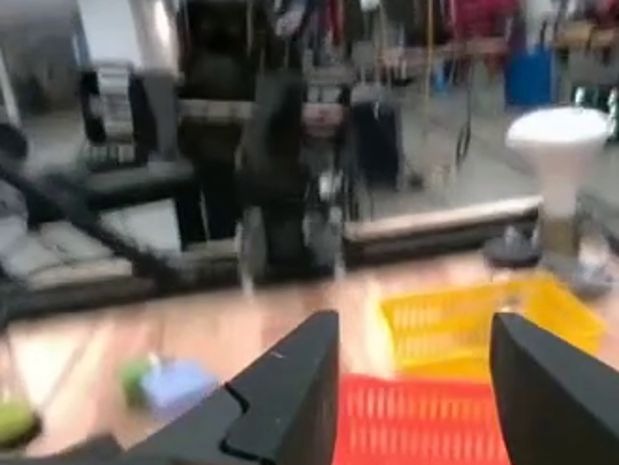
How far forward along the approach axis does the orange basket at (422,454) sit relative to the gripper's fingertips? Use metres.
0.234 m
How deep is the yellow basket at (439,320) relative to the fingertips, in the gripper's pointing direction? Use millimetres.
370 mm
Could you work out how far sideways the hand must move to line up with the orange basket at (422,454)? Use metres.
0.032 m to the right
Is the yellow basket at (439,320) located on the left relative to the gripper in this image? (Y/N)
N
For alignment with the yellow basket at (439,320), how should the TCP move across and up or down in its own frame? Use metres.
0.058 m to the right; 0.198 m down
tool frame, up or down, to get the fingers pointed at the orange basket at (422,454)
down
